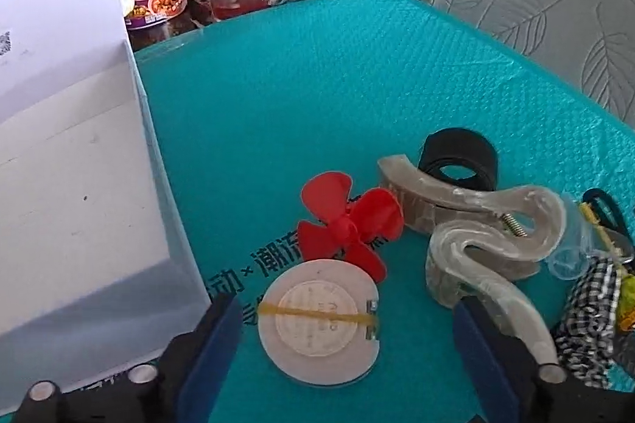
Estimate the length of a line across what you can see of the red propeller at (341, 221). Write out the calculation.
Actual span ≈ 3.9 cm
Endpoints: (310, 212), (395, 239)
Span in the image = sqrt((395 - 310)^2 + (239 - 212)^2) = 89 px
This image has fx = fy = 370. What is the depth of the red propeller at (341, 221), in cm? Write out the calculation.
Distance = focal length * actual span / span in the image = 370 * 3.9 / 89 = 16.2 cm
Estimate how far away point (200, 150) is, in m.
0.229
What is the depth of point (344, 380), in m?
0.131
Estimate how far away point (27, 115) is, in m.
0.214
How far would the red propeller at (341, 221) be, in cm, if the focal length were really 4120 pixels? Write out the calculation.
Distance = focal length * actual span / span in the image = 4120 * 3.9 / 89 = 180.5 cm
